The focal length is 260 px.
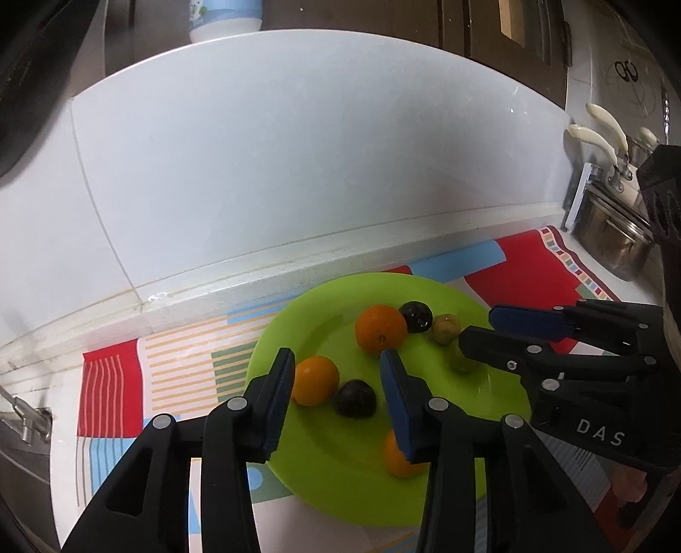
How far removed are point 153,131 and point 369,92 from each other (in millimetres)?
166

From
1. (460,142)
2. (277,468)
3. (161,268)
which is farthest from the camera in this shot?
(460,142)

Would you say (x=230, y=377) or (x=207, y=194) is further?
(x=230, y=377)

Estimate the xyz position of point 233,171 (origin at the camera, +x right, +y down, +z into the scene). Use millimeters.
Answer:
(-78, -88, 171)

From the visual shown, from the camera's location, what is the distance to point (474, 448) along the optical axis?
0.062m

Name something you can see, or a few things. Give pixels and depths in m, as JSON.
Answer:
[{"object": "dark plum", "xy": [356, 399], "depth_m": 0.158}, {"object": "lime green plate", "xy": [298, 323], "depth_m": 0.216}]

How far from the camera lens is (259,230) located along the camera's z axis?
21.2cm

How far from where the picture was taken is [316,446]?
0.484 ft

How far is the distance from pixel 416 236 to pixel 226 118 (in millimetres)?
215

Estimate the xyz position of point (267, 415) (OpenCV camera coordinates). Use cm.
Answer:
(-2.3, 4.2, 7.7)

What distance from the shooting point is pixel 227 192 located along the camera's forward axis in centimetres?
18.0

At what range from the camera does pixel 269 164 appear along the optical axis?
179 millimetres

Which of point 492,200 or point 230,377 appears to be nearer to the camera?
point 230,377

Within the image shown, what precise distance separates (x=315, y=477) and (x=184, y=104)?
257 mm

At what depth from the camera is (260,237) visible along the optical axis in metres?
0.217

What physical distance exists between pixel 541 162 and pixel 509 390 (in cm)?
35.9

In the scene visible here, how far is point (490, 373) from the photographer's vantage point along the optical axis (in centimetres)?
17.8

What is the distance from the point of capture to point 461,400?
0.560 ft
